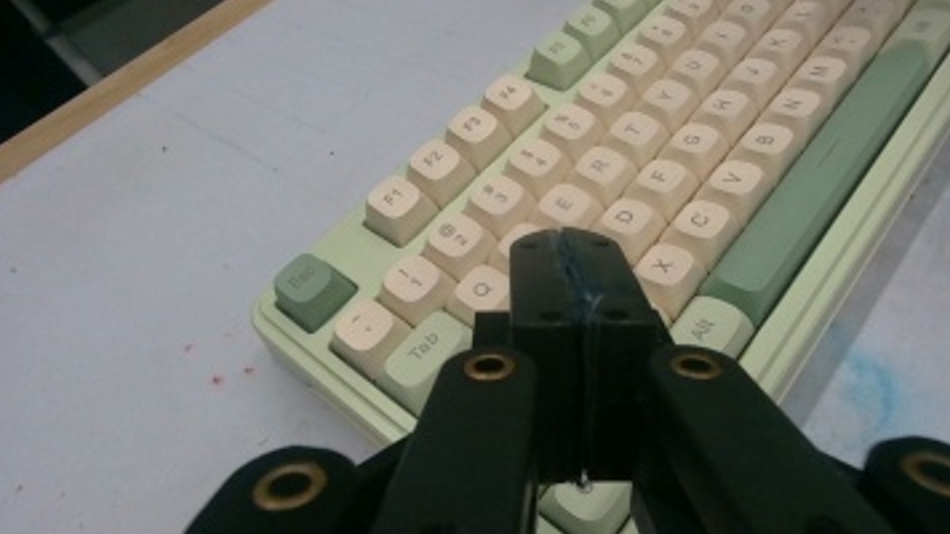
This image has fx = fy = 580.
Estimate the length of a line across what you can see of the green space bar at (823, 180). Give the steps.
Actual size ≈ 1.7 cm
Edges: (798, 161), (845, 196)
Size in pixels = √((845 − 798)² + (196 − 161)²) = 59 px
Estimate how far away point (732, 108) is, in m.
0.18
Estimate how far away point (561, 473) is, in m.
0.09
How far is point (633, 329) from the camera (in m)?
0.08
